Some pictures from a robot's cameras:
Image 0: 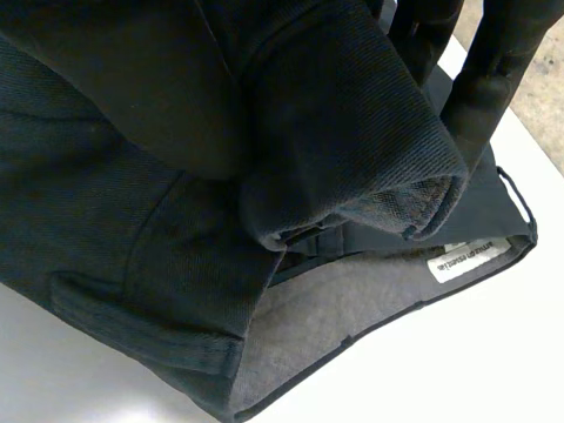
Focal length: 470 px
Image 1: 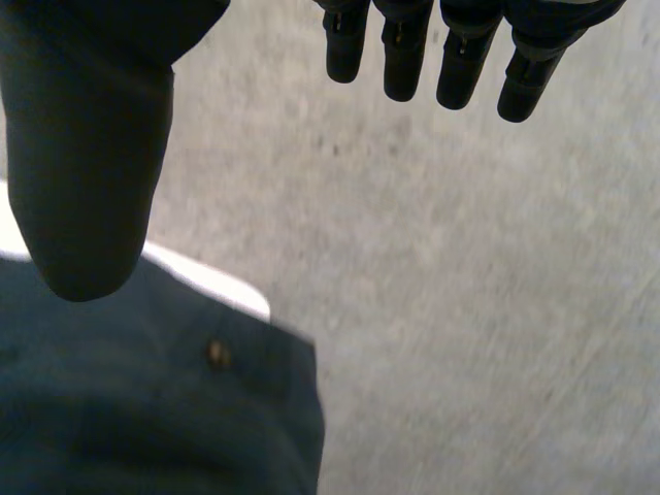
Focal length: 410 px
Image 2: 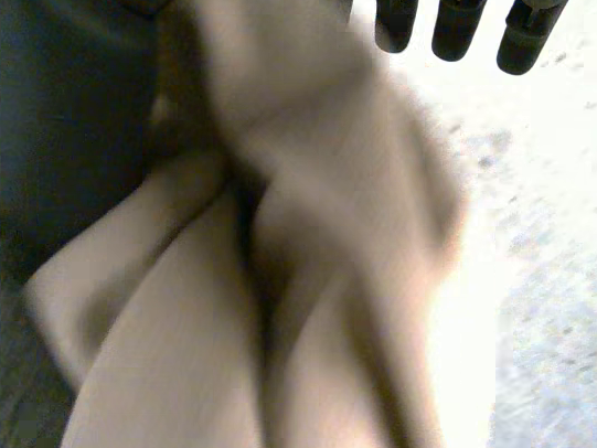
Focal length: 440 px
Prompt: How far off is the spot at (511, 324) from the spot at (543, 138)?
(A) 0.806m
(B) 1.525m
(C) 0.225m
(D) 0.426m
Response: C

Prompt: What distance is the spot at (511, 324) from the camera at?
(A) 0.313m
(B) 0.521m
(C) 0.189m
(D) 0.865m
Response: B

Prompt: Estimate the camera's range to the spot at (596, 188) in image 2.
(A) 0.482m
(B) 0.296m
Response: A

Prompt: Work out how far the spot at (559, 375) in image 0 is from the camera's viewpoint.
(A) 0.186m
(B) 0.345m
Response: B

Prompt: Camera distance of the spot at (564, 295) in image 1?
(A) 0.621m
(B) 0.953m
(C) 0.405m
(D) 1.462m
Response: A

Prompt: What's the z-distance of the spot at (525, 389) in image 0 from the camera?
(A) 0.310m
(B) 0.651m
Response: A

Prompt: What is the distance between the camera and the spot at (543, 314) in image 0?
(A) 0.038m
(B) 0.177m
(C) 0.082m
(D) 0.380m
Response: D

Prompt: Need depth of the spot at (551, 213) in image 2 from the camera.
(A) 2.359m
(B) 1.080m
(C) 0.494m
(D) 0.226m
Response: C

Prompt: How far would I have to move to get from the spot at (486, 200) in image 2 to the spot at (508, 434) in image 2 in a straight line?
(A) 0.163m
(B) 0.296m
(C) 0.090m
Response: B

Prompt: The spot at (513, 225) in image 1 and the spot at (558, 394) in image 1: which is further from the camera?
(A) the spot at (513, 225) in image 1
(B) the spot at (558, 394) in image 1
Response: B

